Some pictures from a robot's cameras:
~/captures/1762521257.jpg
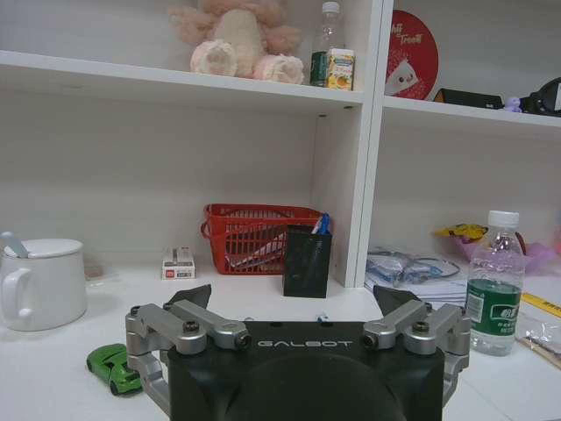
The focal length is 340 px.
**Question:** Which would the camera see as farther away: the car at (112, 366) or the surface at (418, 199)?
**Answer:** The surface at (418, 199) is further away.

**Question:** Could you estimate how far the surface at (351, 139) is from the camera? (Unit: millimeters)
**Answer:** The camera is 618 millimeters from the surface at (351, 139).

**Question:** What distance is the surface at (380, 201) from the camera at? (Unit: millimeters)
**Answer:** It's roughly 879 millimeters from the lens.

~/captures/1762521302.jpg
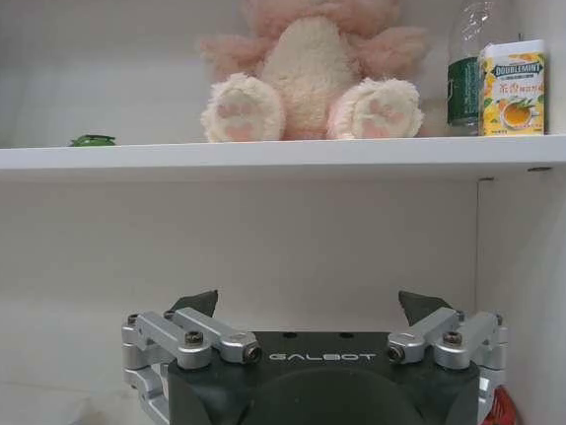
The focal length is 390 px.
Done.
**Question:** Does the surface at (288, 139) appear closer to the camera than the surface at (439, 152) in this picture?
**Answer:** no

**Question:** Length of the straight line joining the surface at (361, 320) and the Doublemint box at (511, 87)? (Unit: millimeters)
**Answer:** Close to 334 millimeters.

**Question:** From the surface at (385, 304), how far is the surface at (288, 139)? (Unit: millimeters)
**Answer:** It comes to 259 millimeters.

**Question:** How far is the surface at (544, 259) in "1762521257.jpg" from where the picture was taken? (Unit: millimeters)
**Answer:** It's about 786 millimeters away.

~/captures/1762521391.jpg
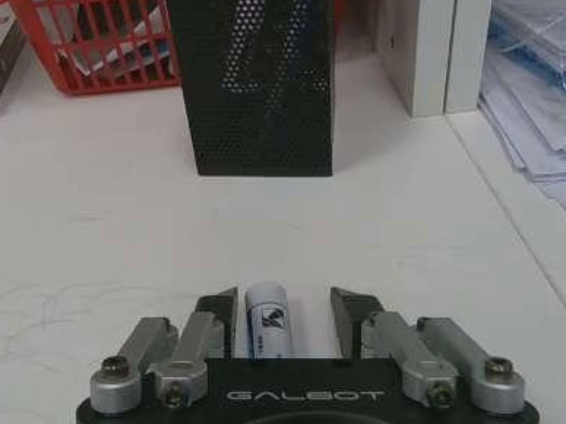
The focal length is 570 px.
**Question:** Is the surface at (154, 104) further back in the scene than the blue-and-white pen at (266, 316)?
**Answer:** yes

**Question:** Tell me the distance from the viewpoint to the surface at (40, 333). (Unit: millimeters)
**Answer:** Depth: 230 millimeters.

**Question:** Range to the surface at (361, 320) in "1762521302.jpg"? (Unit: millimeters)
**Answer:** Close to 511 millimeters.

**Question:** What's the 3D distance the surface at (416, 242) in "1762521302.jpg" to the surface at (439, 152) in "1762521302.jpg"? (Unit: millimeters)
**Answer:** My estimate is 254 millimeters.

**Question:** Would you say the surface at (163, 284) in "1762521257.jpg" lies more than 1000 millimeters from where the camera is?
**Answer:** no

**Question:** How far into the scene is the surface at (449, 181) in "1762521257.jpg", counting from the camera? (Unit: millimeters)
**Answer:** 912 millimeters, roughly.

